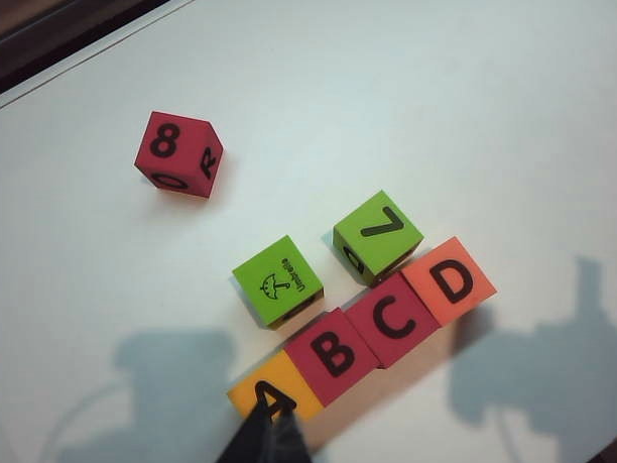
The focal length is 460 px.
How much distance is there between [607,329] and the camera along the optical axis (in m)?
0.370

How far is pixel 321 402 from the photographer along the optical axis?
319 millimetres

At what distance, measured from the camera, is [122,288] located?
15.77 inches

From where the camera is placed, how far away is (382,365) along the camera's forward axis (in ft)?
1.067

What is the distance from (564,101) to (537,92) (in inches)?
0.99

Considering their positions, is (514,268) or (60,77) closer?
(514,268)

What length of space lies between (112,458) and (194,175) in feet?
0.764

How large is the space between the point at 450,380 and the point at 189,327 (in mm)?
219

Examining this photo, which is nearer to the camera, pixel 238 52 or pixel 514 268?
pixel 514 268

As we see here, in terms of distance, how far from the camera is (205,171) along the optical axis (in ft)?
1.294

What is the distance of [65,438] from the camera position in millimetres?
369

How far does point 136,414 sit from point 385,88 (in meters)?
0.363

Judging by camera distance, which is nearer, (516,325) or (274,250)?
(274,250)

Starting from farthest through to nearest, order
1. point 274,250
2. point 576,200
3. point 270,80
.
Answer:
point 270,80 → point 576,200 → point 274,250

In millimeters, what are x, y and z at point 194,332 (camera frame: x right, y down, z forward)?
(-96, 85, 387)

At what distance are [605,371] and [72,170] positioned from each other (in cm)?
49.3

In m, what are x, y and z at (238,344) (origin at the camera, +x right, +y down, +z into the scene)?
(-0.058, 0.094, 0.382)

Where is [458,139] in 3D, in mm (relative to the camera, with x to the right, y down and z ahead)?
(139, -85, 424)

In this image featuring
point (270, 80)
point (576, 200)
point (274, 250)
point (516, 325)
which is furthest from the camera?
point (270, 80)

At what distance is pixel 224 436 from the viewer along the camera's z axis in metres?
0.363

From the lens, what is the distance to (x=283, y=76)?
1.482ft

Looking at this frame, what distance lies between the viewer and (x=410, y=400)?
0.363 meters

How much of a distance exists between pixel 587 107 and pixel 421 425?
32.5 cm
